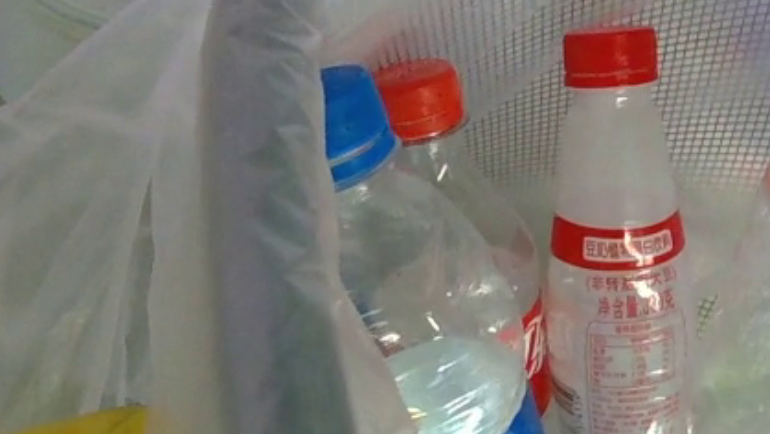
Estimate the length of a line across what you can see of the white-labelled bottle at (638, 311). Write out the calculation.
True size: about 4.7 cm
Edge pixels: (546, 313), (691, 311)
Size in the image = sqrt((691 - 546)^2 + (313 - 311)^2) = 145 px
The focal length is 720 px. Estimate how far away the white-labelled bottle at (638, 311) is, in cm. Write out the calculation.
Distance = focal length * true size / size in the image = 720 * 4.7 / 145 = 23.3 cm
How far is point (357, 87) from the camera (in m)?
0.17
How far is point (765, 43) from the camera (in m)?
0.23
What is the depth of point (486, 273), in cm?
18.4
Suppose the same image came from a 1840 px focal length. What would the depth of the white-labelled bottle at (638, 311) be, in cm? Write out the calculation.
Distance = focal length * true size / size in the image = 1840 * 4.7 / 145 = 59.6 cm
